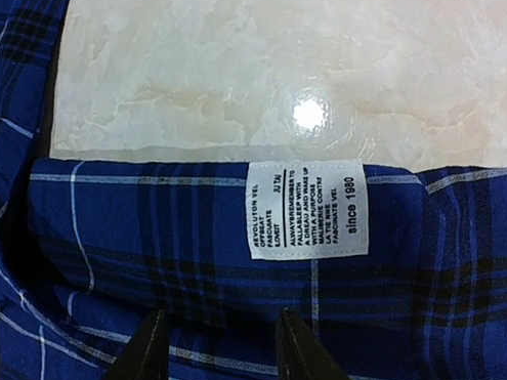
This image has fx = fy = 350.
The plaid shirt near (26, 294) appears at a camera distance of 14.9 cm.
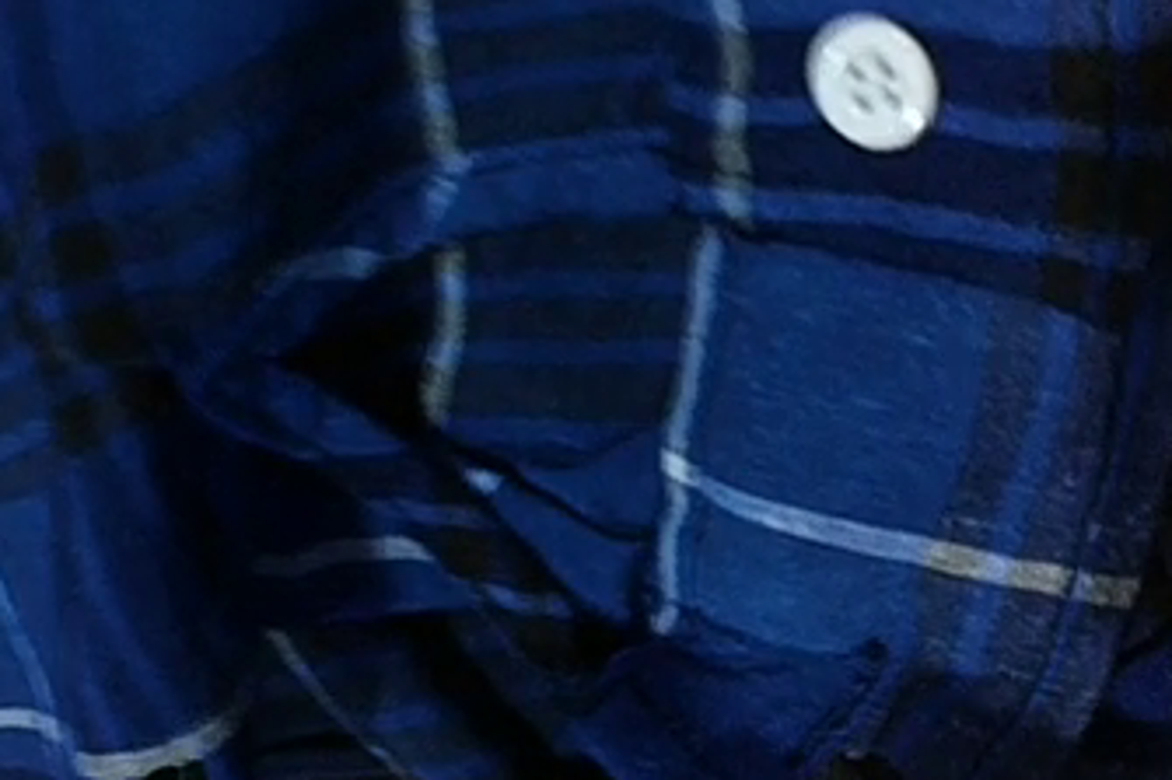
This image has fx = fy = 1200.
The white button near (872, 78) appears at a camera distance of 11.2 cm.
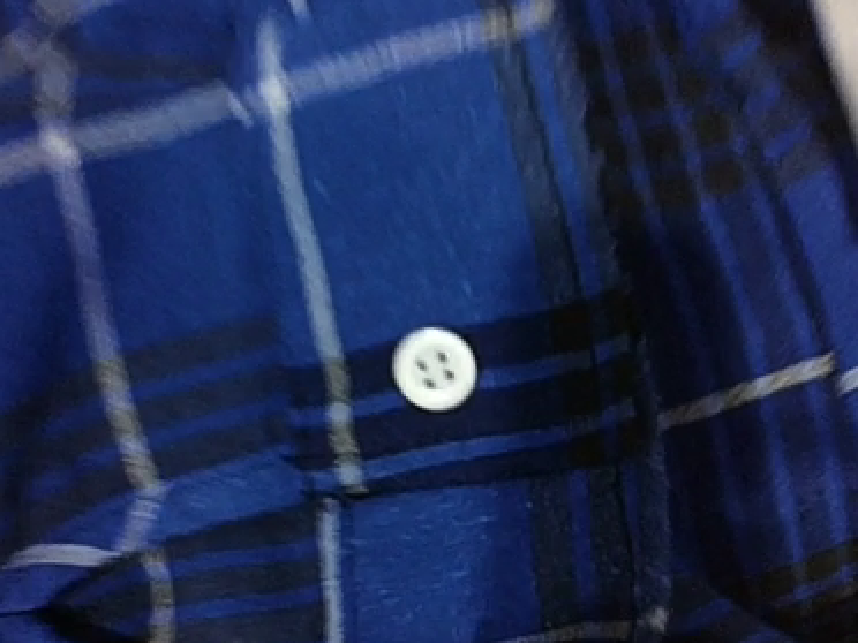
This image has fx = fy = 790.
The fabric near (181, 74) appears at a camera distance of 13.4 cm.
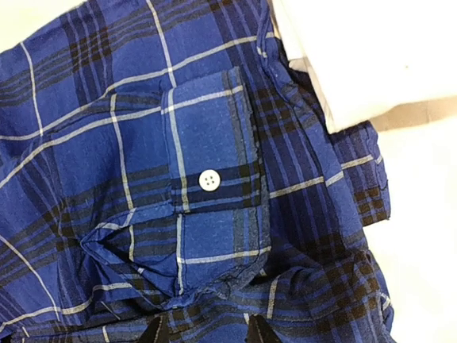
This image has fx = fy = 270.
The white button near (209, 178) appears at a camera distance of 16.4 cm.
